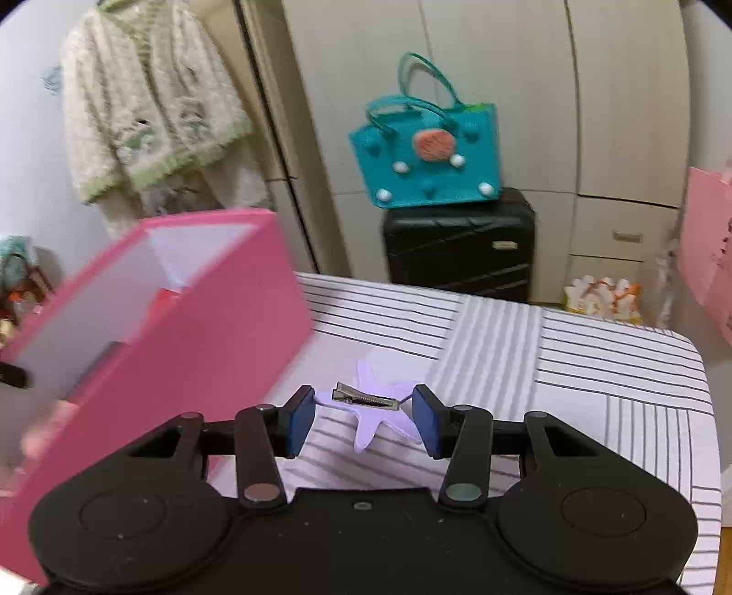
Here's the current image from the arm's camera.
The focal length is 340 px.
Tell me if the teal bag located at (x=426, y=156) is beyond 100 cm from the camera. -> no
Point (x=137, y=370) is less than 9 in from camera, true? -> yes
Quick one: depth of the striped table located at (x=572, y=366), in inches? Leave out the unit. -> 8.2
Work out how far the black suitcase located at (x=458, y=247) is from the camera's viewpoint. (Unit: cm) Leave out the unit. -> 71.6
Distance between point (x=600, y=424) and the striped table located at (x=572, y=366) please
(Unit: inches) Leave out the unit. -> 2.0
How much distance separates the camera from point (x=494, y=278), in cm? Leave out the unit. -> 74.1
